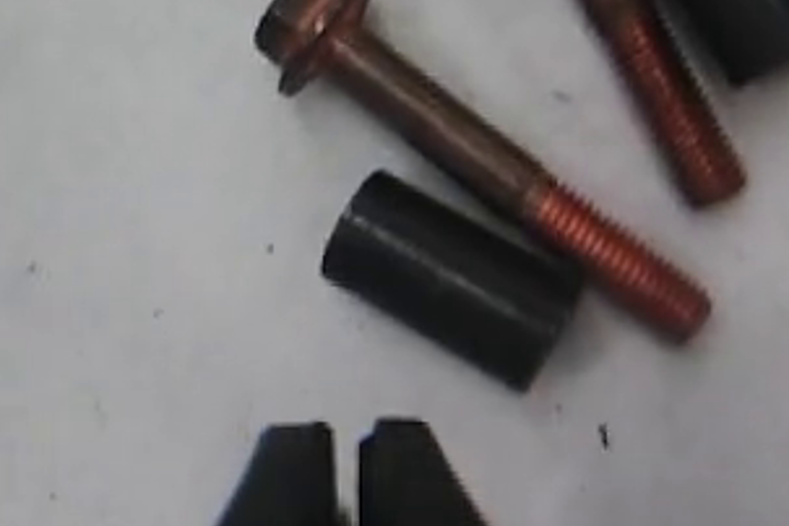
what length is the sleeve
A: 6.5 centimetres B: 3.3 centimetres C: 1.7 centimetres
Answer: B
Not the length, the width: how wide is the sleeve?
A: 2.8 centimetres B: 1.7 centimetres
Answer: B
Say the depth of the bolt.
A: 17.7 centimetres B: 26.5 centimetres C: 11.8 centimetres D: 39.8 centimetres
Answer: A
